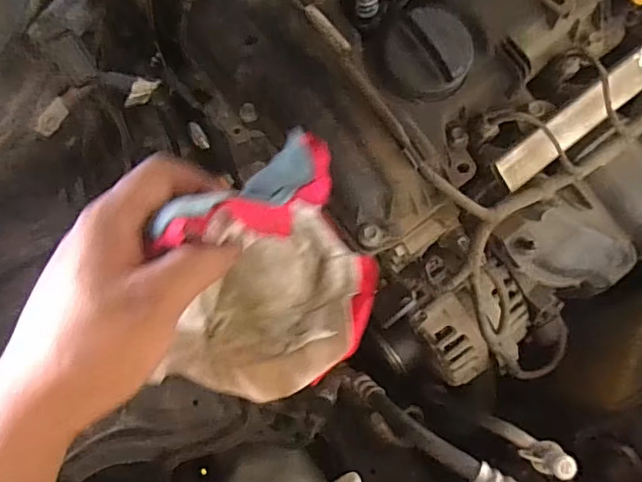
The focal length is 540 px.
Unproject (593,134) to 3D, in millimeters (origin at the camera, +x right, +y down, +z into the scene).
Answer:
(215, -84, 441)

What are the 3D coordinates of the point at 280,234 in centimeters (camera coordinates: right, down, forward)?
(-2.0, -0.3, 26.9)

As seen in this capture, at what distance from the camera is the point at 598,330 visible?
61.6cm

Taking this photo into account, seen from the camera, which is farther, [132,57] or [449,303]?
[132,57]

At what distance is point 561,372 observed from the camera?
624 millimetres

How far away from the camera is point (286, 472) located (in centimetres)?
50.8

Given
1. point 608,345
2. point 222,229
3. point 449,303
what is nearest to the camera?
point 222,229

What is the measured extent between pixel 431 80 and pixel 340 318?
0.199 metres

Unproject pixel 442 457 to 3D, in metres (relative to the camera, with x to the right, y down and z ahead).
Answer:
(0.095, 0.171, 0.433)

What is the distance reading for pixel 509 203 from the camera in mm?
416

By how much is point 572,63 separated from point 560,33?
29 millimetres

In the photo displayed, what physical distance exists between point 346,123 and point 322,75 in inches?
1.63

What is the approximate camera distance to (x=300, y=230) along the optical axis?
318 mm

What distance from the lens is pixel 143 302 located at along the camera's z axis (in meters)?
0.220

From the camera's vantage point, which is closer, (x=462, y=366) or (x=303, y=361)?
(x=303, y=361)

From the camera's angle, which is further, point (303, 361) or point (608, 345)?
point (608, 345)

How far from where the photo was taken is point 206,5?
0.439m

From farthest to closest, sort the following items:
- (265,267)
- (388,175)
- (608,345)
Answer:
(608,345), (388,175), (265,267)

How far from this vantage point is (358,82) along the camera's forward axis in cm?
38.5

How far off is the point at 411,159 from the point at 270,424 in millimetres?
316

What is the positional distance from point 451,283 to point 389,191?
85 mm

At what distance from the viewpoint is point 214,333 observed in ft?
0.957

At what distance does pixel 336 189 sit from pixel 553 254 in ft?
0.622
